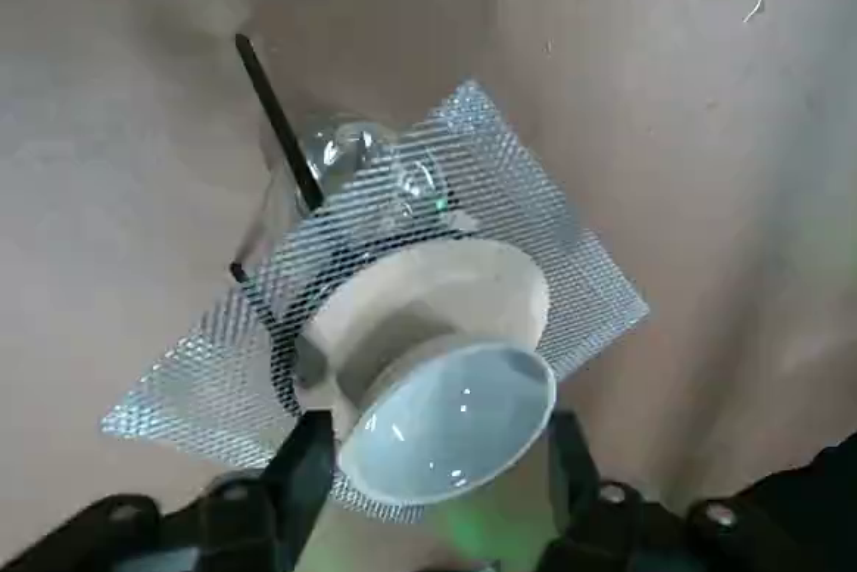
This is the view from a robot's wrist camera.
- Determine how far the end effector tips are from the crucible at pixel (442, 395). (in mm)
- Roughly 14mm
